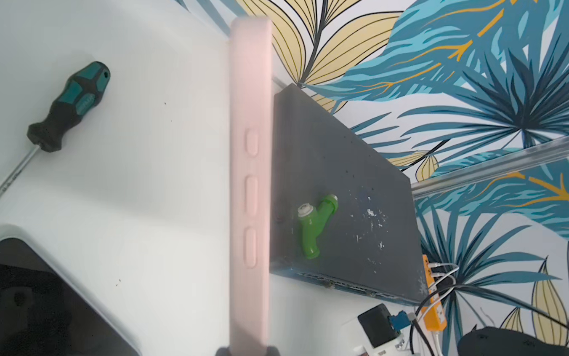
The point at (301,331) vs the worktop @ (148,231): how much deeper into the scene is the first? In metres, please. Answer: 0.118 meters
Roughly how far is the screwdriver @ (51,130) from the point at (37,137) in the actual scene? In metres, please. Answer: 0.012 meters
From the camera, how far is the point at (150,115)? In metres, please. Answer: 0.314 meters
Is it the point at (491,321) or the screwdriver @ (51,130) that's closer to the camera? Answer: the screwdriver @ (51,130)
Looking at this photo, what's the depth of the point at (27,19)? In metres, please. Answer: 0.245 meters
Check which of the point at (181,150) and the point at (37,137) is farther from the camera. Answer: the point at (181,150)
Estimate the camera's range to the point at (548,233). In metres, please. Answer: 0.701 meters
